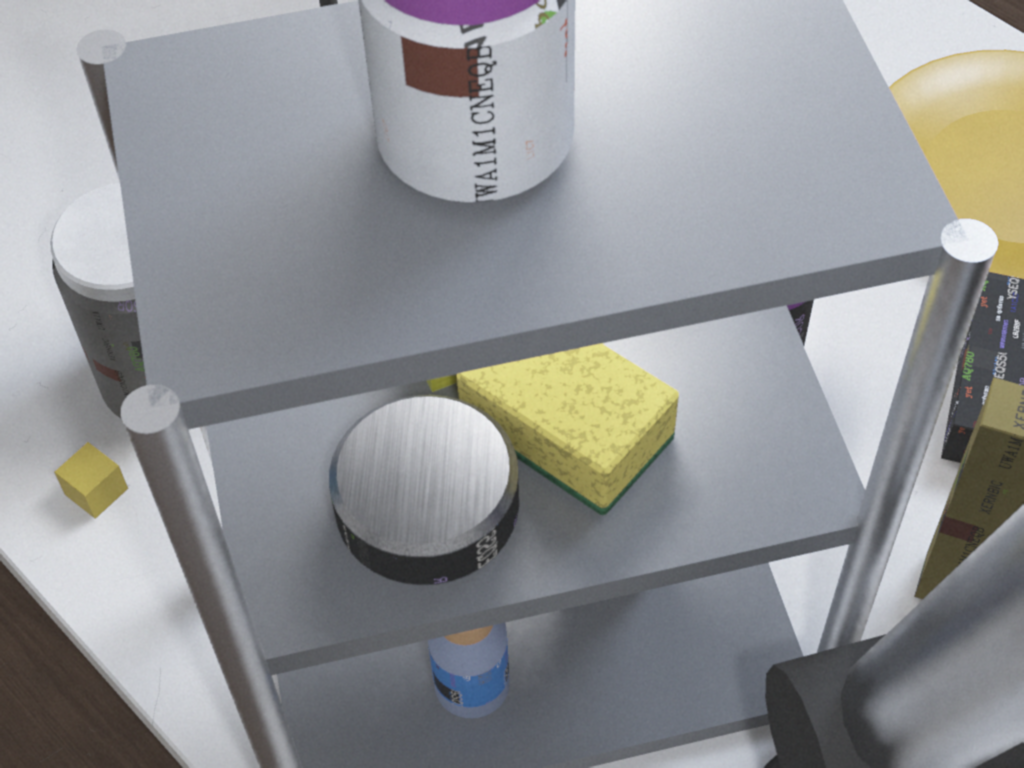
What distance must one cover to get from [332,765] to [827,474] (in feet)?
1.069

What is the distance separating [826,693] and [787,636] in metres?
0.225

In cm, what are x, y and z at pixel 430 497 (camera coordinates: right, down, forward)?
(-3.6, 5.0, 71.5)

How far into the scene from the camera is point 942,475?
1009 mm

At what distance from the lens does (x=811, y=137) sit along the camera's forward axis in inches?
24.04

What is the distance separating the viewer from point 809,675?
2.353 ft

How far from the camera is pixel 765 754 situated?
907 millimetres

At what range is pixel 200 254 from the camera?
1.918ft

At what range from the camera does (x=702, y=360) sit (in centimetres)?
79.8

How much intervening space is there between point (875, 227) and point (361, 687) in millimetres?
458

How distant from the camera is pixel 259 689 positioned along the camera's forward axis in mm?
713

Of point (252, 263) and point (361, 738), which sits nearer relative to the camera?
point (252, 263)

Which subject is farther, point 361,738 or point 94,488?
point 94,488

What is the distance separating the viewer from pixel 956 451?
39.53 inches

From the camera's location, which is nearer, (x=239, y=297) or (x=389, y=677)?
(x=239, y=297)

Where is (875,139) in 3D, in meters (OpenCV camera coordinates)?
(0.136, -0.092, 0.609)

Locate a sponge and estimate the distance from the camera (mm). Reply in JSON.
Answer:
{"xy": [579, 418], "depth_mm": 733}

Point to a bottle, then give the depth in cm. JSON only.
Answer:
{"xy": [471, 670], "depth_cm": 85.5}

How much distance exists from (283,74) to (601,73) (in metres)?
0.124
